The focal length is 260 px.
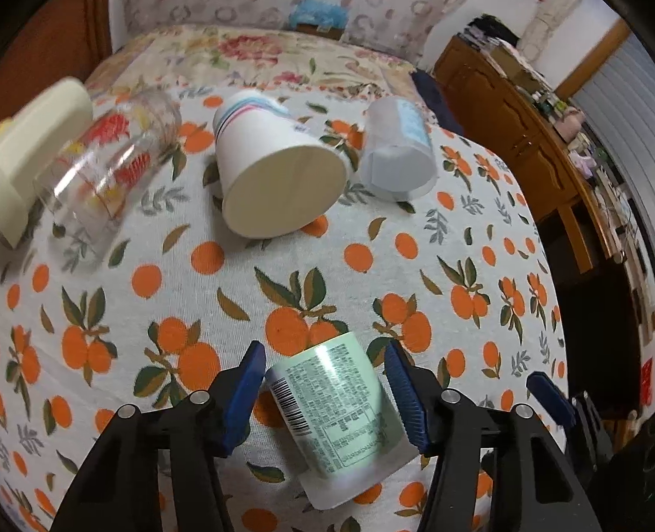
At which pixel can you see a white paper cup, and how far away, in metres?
(275,177), 0.117 metres

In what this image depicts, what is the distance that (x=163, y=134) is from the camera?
138 mm

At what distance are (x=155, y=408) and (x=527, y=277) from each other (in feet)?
1.152

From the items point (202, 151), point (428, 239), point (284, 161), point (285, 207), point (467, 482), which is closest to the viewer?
point (467, 482)

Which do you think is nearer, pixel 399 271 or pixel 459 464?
pixel 459 464

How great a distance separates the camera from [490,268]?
0.704 ft

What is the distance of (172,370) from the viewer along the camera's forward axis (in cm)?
11.7

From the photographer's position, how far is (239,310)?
0.464 ft

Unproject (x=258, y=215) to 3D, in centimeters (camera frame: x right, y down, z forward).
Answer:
(-3.7, -2.7, 13.6)

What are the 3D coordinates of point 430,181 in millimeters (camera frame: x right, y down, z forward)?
(77, -64, 180)

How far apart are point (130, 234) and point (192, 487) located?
0.156m

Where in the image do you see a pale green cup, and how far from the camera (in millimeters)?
[339, 421], 87 millimeters

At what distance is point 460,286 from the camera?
7.66 inches

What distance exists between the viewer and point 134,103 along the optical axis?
111 millimetres

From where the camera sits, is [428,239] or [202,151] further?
[428,239]

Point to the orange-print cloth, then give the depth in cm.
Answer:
(284, 280), 15.5 cm

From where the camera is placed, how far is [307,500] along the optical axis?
0.107m

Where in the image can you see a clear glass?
(108, 173)

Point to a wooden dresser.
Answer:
[536, 130]

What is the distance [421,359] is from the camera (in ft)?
0.529

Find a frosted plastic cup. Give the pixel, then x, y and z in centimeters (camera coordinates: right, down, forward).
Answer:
[399, 156], at (4.9, -7.6, 16.4)

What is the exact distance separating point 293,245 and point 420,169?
0.104 meters

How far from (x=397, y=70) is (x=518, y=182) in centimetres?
82.3
